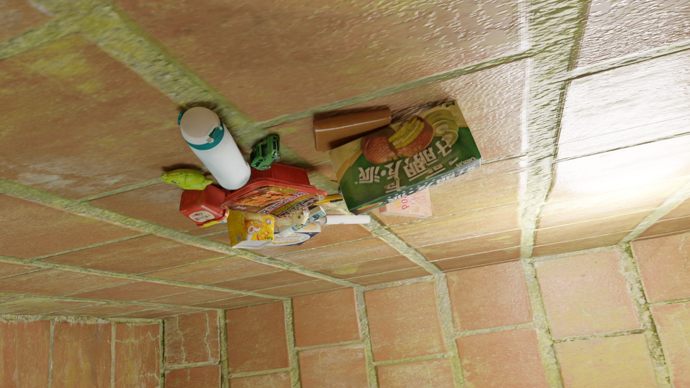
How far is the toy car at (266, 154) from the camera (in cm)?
89.3
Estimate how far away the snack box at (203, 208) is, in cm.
107.7
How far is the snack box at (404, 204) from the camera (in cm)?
120.4
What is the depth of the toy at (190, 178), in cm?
98.6
